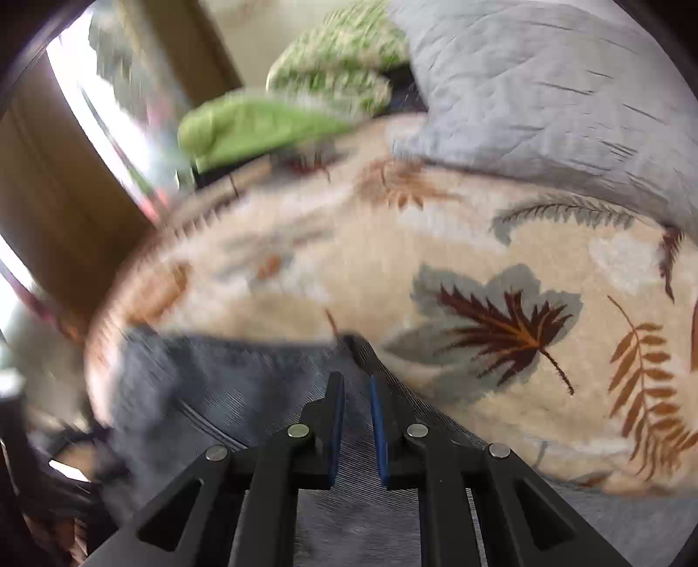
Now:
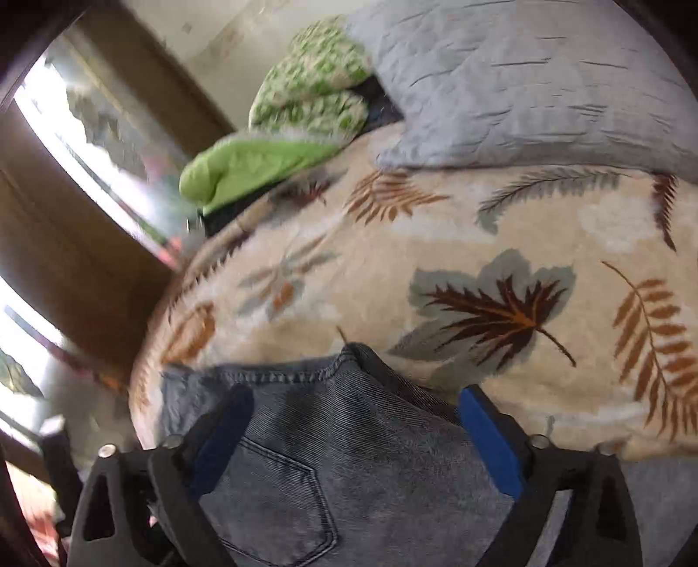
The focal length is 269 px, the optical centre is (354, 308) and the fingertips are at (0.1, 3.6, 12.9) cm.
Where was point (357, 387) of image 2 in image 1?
[347, 383]
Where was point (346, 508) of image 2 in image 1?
[319, 518]
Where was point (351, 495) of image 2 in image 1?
[326, 505]
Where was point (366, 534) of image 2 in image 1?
[339, 549]
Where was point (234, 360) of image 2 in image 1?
[204, 329]
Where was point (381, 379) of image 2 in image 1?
[375, 378]
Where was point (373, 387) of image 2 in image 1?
[365, 385]
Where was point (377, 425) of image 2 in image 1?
[365, 430]
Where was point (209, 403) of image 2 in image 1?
[172, 374]
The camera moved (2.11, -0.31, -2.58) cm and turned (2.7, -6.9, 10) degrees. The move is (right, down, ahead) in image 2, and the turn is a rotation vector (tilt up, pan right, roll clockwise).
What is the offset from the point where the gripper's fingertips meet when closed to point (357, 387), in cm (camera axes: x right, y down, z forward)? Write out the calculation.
Match in image 1: (347, 383)
Lens distortion: small
Without the rotation = (347, 383) rotated by (-2.7, 6.9, -10) degrees = (394, 395)
Disparity in x = 394 - 357 = 37 px
Pixels from centre = 394 - 354 = 40 px
Depth = (focal length × move right - pixels from centre × move ahead) / disparity = (269 × 2.11 - 40 × (-2.58)) / 37 = (567.59 - (-103.2)) / 37 = 670.79 / 37 = 18.1 cm
Right of the camera ≈ 0.2 cm
Down from the camera ≈ 5.5 cm
From the fingertips = (right, down, depth) - fingertips = (0.2, 5.5, 18.1) - (0.1, 3.6, 12.9) = (0.1, 1.9, 5.2) cm
Between the fingers? no
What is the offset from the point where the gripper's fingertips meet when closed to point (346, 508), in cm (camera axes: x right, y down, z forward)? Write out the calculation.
Match in image 1: (319, 518)
Lens distortion: large, but it mostly cancels out here
Without the rotation = (319, 518) rotated by (-2.7, 6.9, -10) degrees = (390, 539)
Disparity in x = 390 - 346 = 44 px
Pixels from centre = 390 - 354 = 36 px
Depth = (focal length × move right - pixels from centre × move ahead) / disparity = (269 × 2.11 - 36 × (-2.58)) / 44 = (567.59 - (-92.88)) / 44 = 660.47 / 44 = 15.0 cm
Right of the camera ≈ -0.5 cm
Down from the camera ≈ 14.0 cm
From the fingertips = (right, down, depth) - fingertips = (-0.5, 14.0, 15.0) - (0.1, 3.6, 12.9) = (-0.6, 10.4, 2.1) cm
Between the fingers? no
